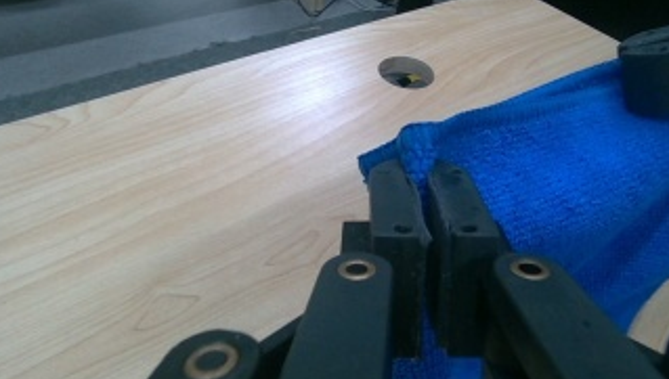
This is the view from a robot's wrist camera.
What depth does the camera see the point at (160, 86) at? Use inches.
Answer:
Approximately 13.9 in.
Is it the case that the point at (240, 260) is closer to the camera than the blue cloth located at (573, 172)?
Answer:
No.
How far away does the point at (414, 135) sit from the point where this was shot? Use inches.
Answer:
Approximately 4.4 in.
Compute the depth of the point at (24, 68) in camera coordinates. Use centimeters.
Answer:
Approximately 129.5 cm.
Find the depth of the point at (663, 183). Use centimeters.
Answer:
Approximately 13.2 cm.
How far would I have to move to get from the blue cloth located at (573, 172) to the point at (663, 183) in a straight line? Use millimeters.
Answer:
Approximately 35 mm.
